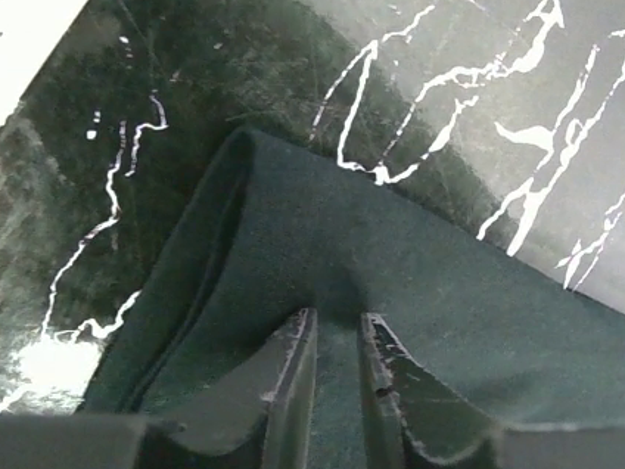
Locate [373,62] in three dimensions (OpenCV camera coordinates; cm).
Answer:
(1.4, -4.0, 13.3)

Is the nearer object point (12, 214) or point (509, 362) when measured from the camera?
point (12, 214)

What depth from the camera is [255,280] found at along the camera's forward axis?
14.0 cm

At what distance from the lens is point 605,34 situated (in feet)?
0.52

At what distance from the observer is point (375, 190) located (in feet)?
0.47

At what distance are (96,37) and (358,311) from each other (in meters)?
0.09

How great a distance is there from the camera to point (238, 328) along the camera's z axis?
0.14m

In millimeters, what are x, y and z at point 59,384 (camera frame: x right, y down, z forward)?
(-58, 34, 133)

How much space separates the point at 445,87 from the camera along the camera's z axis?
143mm

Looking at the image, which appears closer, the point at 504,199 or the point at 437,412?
the point at 437,412

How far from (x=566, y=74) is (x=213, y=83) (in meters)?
0.10

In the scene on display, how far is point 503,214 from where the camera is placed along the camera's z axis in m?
0.17

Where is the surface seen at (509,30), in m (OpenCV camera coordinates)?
(0.050, -0.052, 0.144)

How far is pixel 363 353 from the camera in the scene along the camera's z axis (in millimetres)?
143

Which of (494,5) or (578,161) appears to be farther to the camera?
(578,161)

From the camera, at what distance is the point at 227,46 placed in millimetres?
119

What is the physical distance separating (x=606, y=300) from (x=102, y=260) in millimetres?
174

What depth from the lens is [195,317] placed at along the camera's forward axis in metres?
0.14

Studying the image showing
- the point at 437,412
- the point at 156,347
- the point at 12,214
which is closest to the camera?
the point at 437,412

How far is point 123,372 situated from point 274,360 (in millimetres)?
51

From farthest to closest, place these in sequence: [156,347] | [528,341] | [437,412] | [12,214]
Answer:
[528,341] → [156,347] → [12,214] → [437,412]

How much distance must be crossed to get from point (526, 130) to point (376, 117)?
0.05m

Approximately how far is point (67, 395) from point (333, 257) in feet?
0.23
